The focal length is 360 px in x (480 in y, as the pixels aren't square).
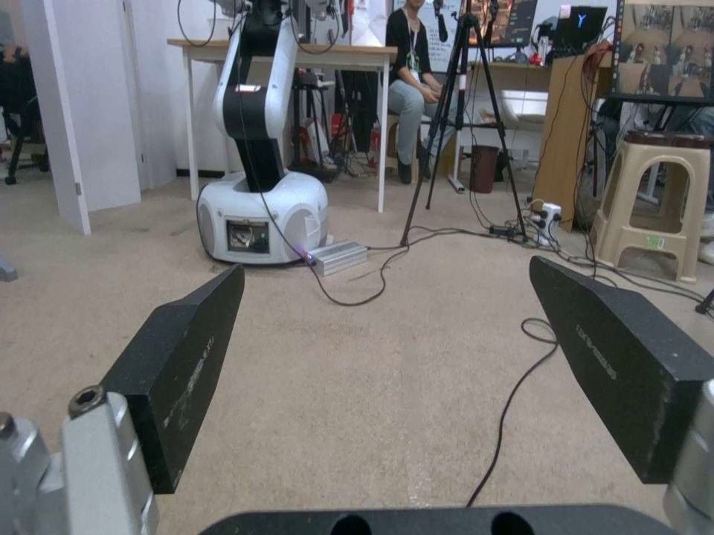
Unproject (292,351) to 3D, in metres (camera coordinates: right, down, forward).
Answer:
(-0.178, 0.172, 0.983)

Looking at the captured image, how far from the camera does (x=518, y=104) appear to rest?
9.067ft

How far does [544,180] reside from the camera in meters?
2.15

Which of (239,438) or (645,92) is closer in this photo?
(239,438)

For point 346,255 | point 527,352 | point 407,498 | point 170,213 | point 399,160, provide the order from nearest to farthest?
point 407,498
point 527,352
point 346,255
point 170,213
point 399,160

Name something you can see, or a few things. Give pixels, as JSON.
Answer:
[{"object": "tripod", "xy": [454, 120]}, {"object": "beige stool", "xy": [661, 200]}]

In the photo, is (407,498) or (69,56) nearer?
(407,498)

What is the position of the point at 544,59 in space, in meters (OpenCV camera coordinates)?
(1.343, -1.128, 2.581)

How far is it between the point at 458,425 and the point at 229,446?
1.578ft

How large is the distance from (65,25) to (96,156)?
451mm

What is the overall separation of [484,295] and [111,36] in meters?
2.02

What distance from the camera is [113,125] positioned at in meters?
1.88

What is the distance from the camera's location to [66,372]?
34.55 inches

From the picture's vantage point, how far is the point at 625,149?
5.078ft

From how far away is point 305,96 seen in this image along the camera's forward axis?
2.66 m

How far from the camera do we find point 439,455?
0.72 m

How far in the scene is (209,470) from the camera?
0.67 metres

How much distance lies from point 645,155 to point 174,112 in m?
2.67
